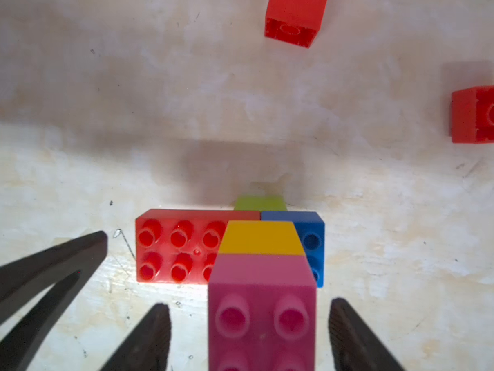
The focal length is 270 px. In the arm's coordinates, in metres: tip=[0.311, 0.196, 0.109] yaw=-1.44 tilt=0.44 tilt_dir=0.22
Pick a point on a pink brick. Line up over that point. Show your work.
Pink brick: pixel (261, 333)
Going straight down, the gripper lands at: (251, 317)
Gap right in the image ≈ 0.004 m
Gap up in the image ≈ 0.007 m (measured in the arm's xy plane; from this camera angle, the point appears below the landing spot)
Image right, in the arm's axes = (cos(yaw), sin(yaw)) = (cos(-1.44), sin(-1.44)) = (0.130, -0.991)
Image up, in the arm's axes = (-sin(yaw), cos(yaw)) = (0.991, 0.130)
Move = gap right × image right + gap up × image up = 0.004 × (0.130, -0.991) + 0.007 × (0.991, 0.130) = (0.007, -0.003) m
Goal = tip + move = (0.311, 0.196) + (0.007, -0.003) = (0.318, 0.193) m
Length of the move = √(0.007² + (-0.003)²) = 0.008 m
Lined up before the move (within 0.02 m)? 0.008 < 0.02, so yes
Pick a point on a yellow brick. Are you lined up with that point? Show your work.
Yellow brick: pixel (260, 238)
Going straight down, the gripper lands at: (251, 317)
Gap right in the image ≈ 0.003 m
Gap up in the image ≈ 0.021 m
Image right, in the arm's axes = (cos(yaw), sin(yaw)) = (cos(-1.44), sin(-1.44)) = (0.130, -0.991)
Image up, in the arm's axes = (-sin(yaw), cos(yaw)) = (0.991, 0.130)
Move = gap right × image right + gap up × image up = 0.003 × (0.130, -0.991) + 0.021 × (0.991, 0.130) = (0.021, 0.000) m
Goal = tip + move = (0.311, 0.196) + (0.021, 0.000) = (0.332, 0.196) m
Length of the move = √(0.021² + 0.000²) = 0.021 m
Lined up (within 0.02 m)? 0.021 ≥ 0.02, so no
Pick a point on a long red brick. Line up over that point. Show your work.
Long red brick: pixel (177, 248)
Going straight down, the gripper lands at: (251, 317)
Gap right in the image ≈ -0.039 m
Gap up in the image ≈ 0.008 m
Image right, in the arm's axes = (cos(yaw), sin(yaw)) = (cos(-1.44), sin(-1.44)) = (0.130, -0.991)
Image up, in the arm's axes = (-sin(yaw), cos(yaw)) = (0.991, 0.130)
Move = gap right × image right + gap up × image up = -0.039 × (0.130, -0.991) + 0.008 × (0.991, 0.130) = (0.003, 0.040) m
Goal = tip + move = (0.311, 0.196) + (0.003, 0.040) = (0.314, 0.236) m
Length of the move = √(0.003² + 0.040²) = 0.040 m
Lined up before the move (within 0.02 m)? 0.040 ≥ 0.02, so no
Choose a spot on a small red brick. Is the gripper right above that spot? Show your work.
Small red brick: pixel (489, 113)
Going straight down, the gripper lands at: (251, 317)
Gap right in the image ≈ 0.140 m
Gap up in the image ≈ 0.076 m
Image right, in the arm's axes = (cos(yaw), sin(yaw)) = (cos(-1.44), sin(-1.44)) = (0.130, -0.991)
Image up, in the arm's axes = (-sin(yaw), cos(yaw)) = (0.991, 0.130)
Move = gap right × image right + gap up × image up = 0.140 × (0.130, -0.991) + 0.076 × (0.991, 0.130) = (0.094, -0.129) m
Goal = tip + move = (0.311, 0.196) + (0.094, -0.129) = (0.405, 0.067) m
Length of the move = √(0.094² + (-0.129)²) = 0.160 m
Lined up (within 0.02 m)? 0.160 ≥ 0.02, so no
